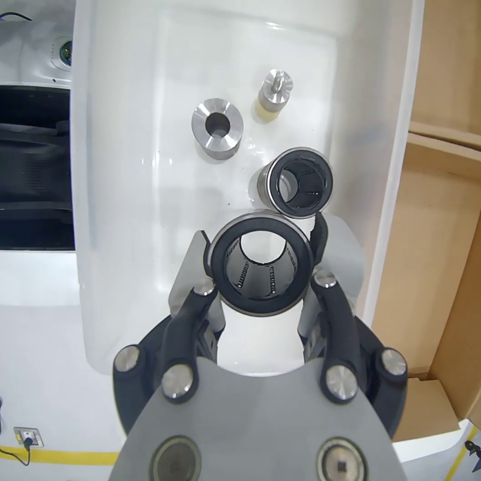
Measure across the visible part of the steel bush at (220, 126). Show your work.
Physical size ≈ 3.7 cm
Endpoints: (196, 139), (241, 116)
Size in the image = √((241 − 196)² + (139 − 116)²) = 51 px
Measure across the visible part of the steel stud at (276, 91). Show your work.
Physical size ≈ 2.3 cm
Endpoints: (261, 85), (289, 97)
Size in the image = √((289 − 261)² + (97 − 85)²) = 30 px
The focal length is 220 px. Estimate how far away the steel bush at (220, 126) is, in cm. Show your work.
Depth = focal length × physical size / size in the image = 220 × 3.7 / 51 = 16.0 cm
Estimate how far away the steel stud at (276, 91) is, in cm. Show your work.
Depth = focal length × physical size / size in the image = 220 × 2.3 / 30 = 16.9 cm
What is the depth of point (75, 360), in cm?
52.1
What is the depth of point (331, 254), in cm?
9.7
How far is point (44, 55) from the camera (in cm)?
35.1
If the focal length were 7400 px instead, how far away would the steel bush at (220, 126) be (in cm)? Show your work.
Depth = focal length × physical size / size in the image = 7400 × 3.7 / 51 = 536.9 cm
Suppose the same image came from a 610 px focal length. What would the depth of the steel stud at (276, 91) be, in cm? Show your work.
Depth = focal length × physical size / size in the image = 610 × 2.3 / 30 = 46.8 cm
